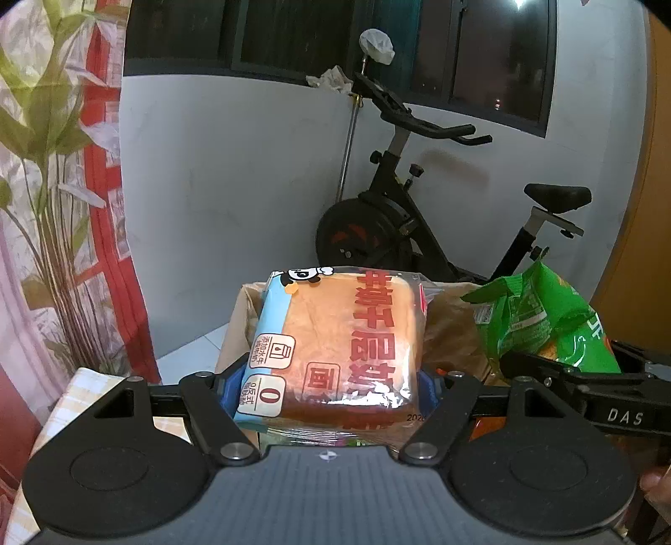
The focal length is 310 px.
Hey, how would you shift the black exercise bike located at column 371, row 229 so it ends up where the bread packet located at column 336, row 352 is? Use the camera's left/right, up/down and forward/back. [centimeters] 17.0 cm to the left / 24.2 cm down / 110.4 cm back
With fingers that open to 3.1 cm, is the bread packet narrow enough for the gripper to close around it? No
